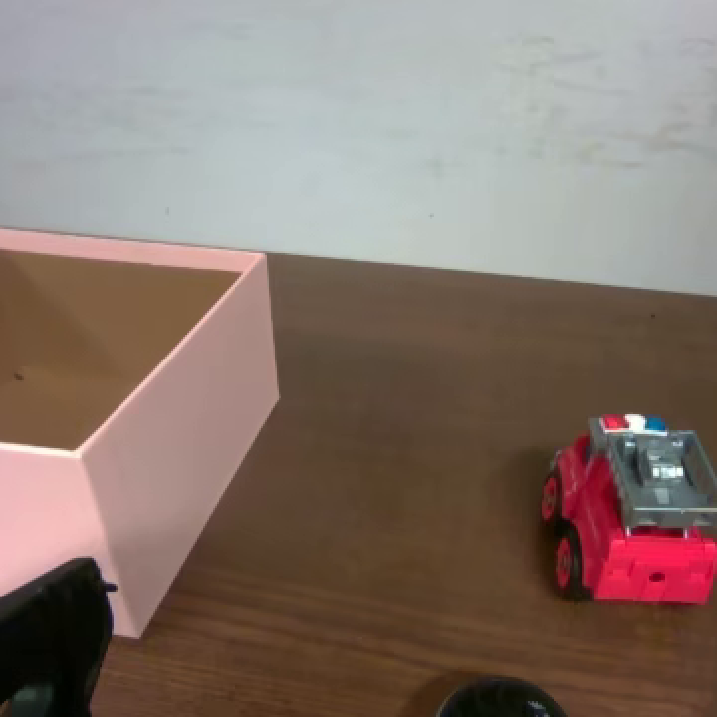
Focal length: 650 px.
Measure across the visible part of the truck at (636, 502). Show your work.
Actual size ≈ 8.2 cm
Opposite edges: (633, 600), (639, 415)
Size in the image = √((639 − 633)² + (600 − 415)²) = 185 px
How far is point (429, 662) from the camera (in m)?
0.270
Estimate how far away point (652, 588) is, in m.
0.270
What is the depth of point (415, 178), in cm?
60.5
